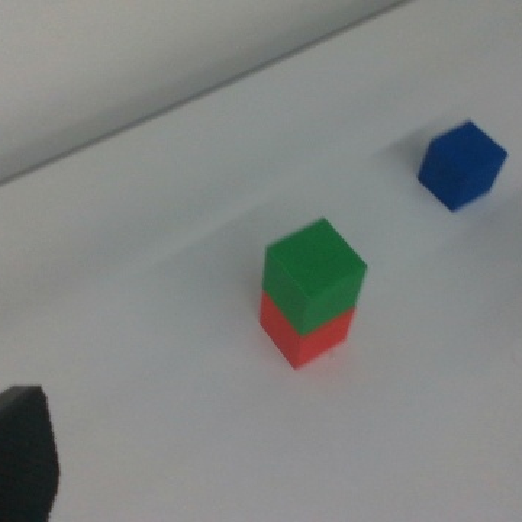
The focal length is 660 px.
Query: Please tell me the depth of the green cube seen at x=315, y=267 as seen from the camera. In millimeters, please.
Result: 427 millimeters
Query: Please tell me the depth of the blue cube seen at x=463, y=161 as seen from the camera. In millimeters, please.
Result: 585 millimeters
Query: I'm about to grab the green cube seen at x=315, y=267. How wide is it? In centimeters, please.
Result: 6.6 centimeters
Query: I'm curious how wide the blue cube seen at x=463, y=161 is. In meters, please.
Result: 0.069 meters
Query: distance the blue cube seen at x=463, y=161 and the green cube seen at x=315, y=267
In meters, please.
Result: 0.230 meters
